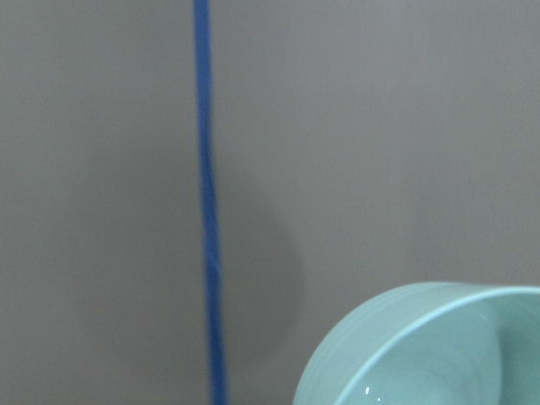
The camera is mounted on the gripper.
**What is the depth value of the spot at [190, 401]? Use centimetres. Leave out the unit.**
27.2

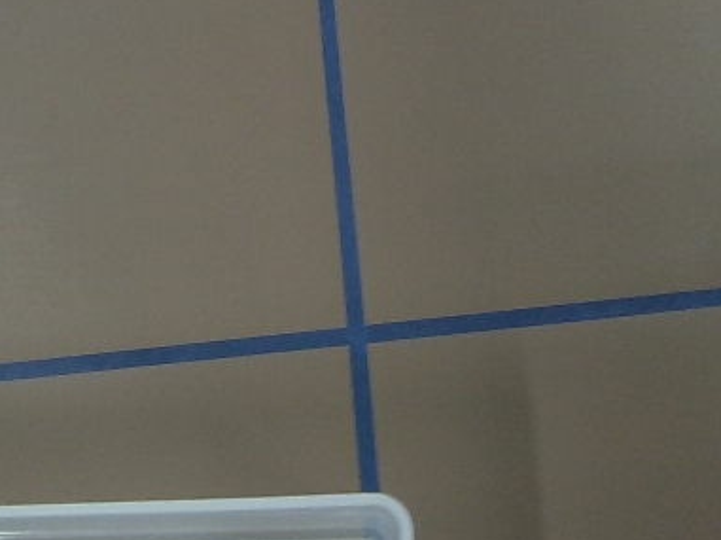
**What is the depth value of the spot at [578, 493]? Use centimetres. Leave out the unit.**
44.5

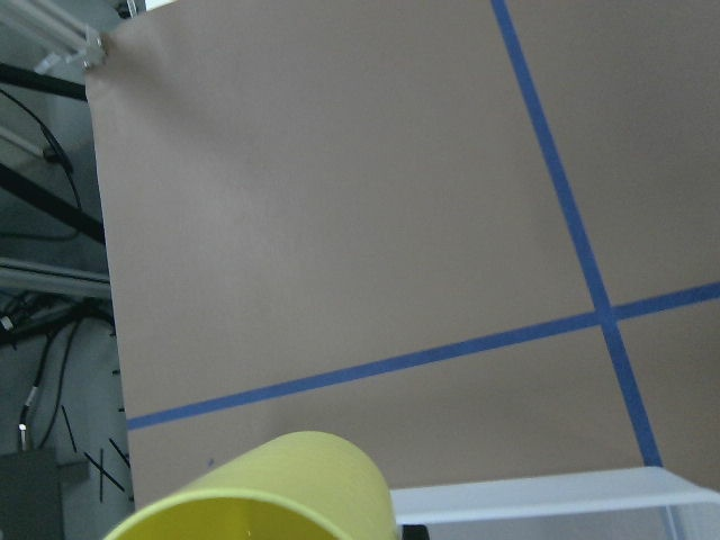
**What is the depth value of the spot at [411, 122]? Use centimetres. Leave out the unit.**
40.8

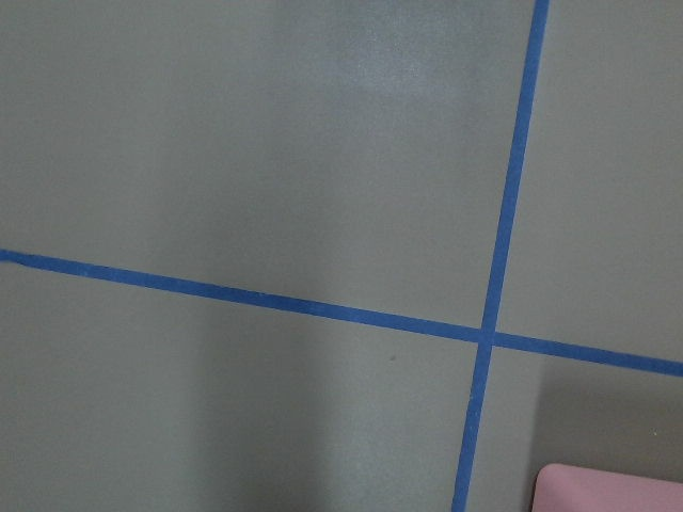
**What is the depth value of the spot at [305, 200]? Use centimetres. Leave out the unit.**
35.1

